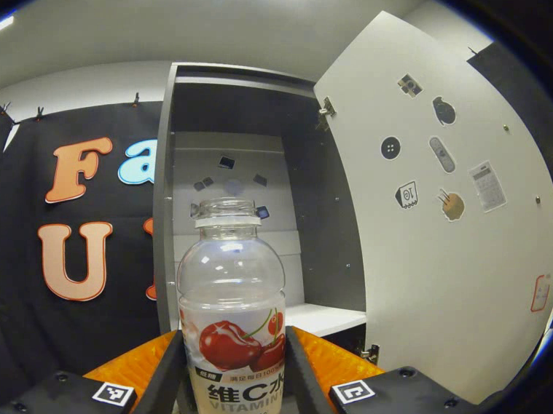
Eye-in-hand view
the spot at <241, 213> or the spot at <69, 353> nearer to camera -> The spot at <241, 213> is the nearer one.
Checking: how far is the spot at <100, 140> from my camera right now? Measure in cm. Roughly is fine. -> I'd say 73cm.
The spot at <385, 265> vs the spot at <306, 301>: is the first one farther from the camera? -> no
